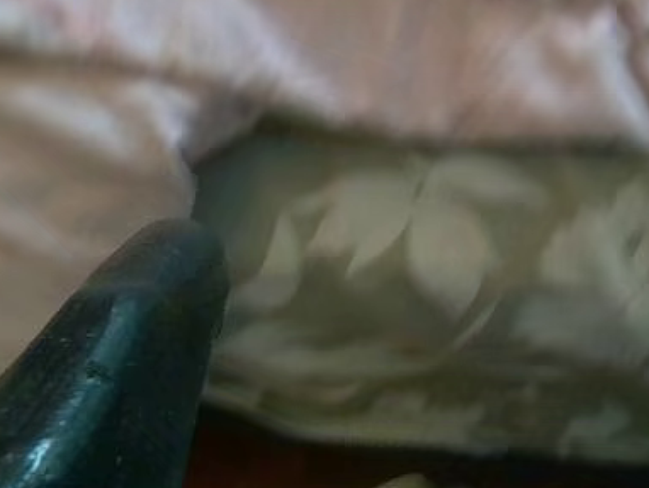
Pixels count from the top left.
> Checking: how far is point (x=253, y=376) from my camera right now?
Roughly 34.0 centimeters.
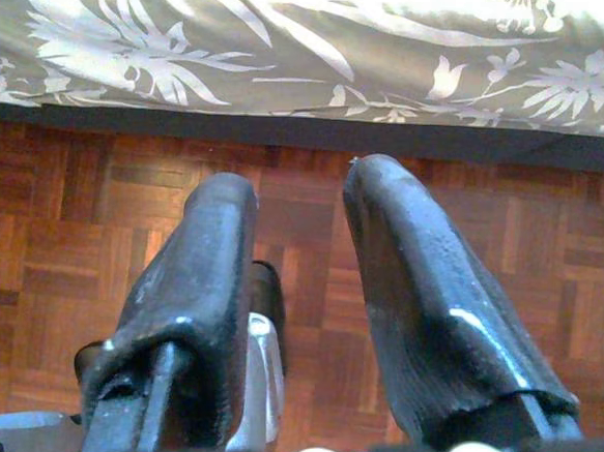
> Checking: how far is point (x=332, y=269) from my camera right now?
Roughly 70.3 centimeters.
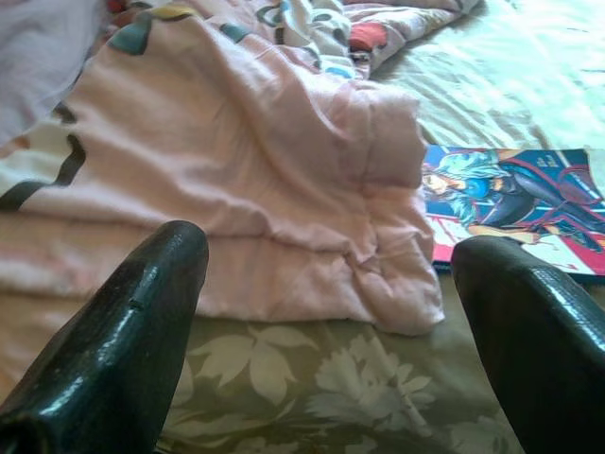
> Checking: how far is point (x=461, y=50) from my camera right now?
Roughly 55.3 centimeters.
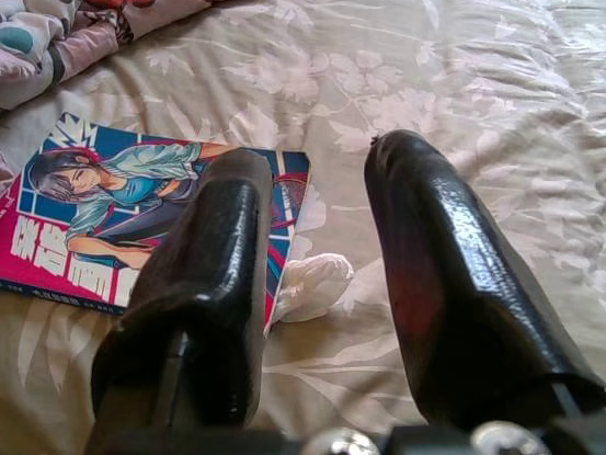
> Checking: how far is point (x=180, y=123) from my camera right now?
Roughly 39.2 centimeters.
